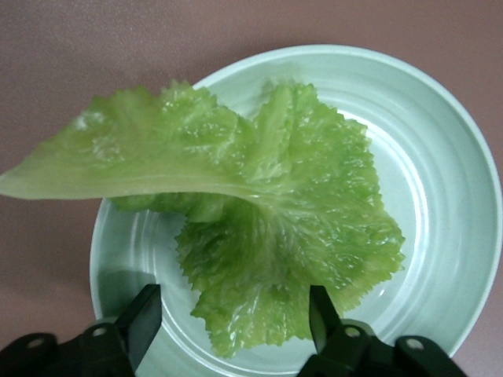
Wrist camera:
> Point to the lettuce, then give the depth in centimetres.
column 267, row 228, 12.9 centimeters
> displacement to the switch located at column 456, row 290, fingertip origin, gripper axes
I can't tell, because I don't see any switch.
